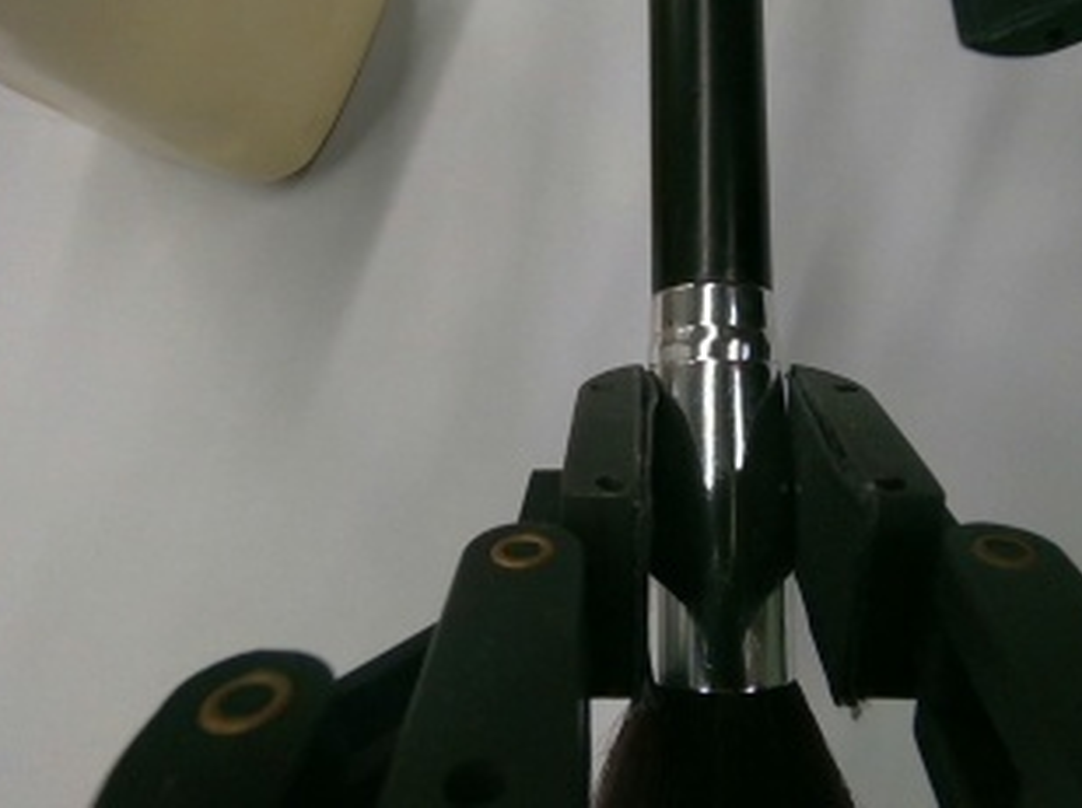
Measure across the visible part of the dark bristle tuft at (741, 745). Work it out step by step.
Actual span ≈ 2.3 cm
Edge pixels: (614, 745), (824, 745)
Span in the image = 824 − 614 = 210 px
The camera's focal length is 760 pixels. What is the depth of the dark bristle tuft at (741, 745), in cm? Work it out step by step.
Distance from the camera = focal length × actual span ÷ span in the image = 760 × 2.3 ÷ 210 = 8.3 cm
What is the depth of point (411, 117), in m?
0.20
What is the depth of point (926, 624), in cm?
7.3
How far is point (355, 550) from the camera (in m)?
0.19
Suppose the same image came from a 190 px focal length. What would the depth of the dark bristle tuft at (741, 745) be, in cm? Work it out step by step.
Distance from the camera = focal length × actual span ÷ span in the image = 190 × 2.3 ÷ 210 = 2.1 cm
